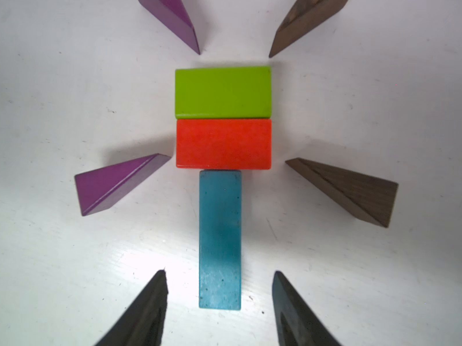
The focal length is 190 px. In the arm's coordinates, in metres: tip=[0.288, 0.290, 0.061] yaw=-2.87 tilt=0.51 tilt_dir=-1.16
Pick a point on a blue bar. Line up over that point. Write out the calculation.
Blue bar: at (220, 225)
Going straight down, the gripper lands at: (219, 252)
Offset right in the picture ~ 0.001 m
Offset up in the picture ~ 0.017 m
Picture right, in the arm's axes = (cos(yaw), sin(yaw)) = (cos(-2.87), sin(-2.87)) = (-0.963, -0.268)
Picture up, in the arm's axes = (-sin(yaw), cos(yaw)) = (0.268, -0.963)
Move = offset right * picture right + offset up * picture up = 0.001 * (-0.963, -0.268) + 0.017 * (0.268, -0.963) = (0.004, -0.017) m
Target = tip + move = (0.288, 0.290) + (0.004, -0.017) = (0.292, 0.273) m
Distance to move = sqrt(0.004**2 + (-0.017)**2) = 0.017 m
Already lined up (within 0.02 m)? 0.017 < 0.02, so yes
